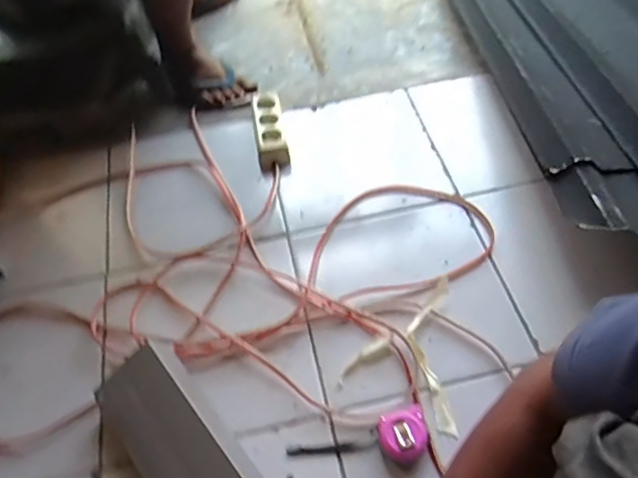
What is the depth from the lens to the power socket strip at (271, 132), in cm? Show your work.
Edges: (259, 92), (272, 171)
Real size across the view: about 15.1 cm
Size in pixels = sqrt((272 - 259)^2 + (171 - 92)^2) = 80 px
Focal length: about 510 px
Distance = focal length * real size / size in pixels = 510 * 15.1 / 80 = 96.3 cm
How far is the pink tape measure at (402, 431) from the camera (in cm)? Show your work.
Edges: (407, 406), (407, 466)
Real size across the view: about 7.5 cm
Size in pixels = 466 - 406 = 60 px
Distance = focal length * real size / size in pixels = 510 * 7.5 / 60 = 63.8 cm
